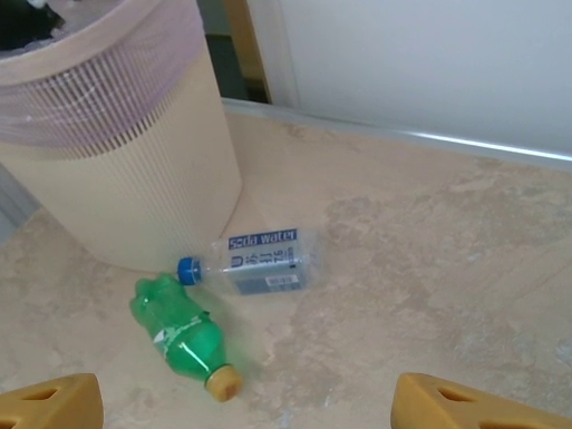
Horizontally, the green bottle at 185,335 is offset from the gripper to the left.
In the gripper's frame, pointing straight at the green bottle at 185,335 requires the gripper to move down.
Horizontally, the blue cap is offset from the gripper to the left.
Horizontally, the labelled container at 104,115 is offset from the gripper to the left.
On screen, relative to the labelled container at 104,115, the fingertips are lower.
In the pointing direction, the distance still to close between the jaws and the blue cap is 0.356 meters.
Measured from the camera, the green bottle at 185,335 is 0.415 meters away.
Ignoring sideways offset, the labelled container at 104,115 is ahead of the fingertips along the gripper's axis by 0.308 meters.
